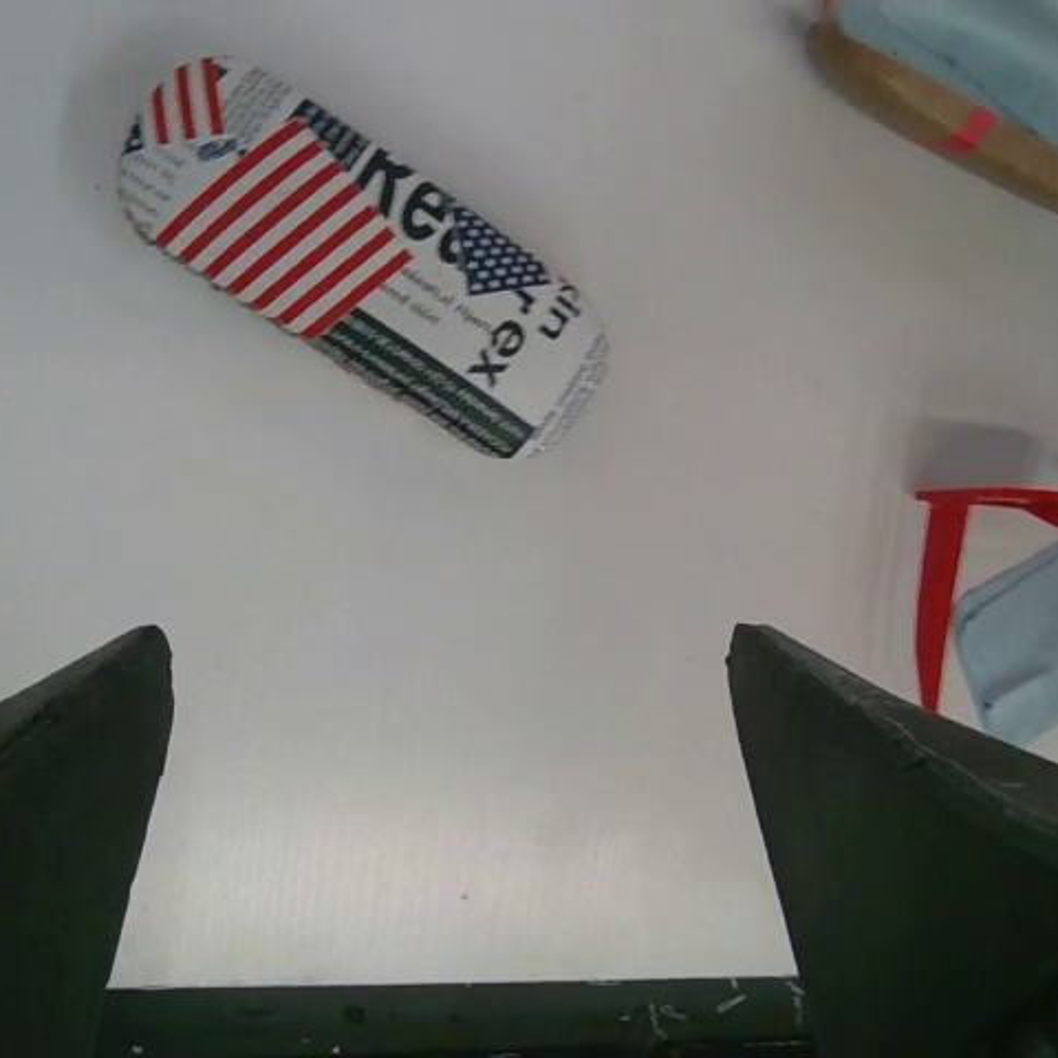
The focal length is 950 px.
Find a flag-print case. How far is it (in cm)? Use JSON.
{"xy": [316, 230], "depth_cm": 27.3}
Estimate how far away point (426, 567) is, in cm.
32.3
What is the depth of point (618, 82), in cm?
33.3
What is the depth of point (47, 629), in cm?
29.2
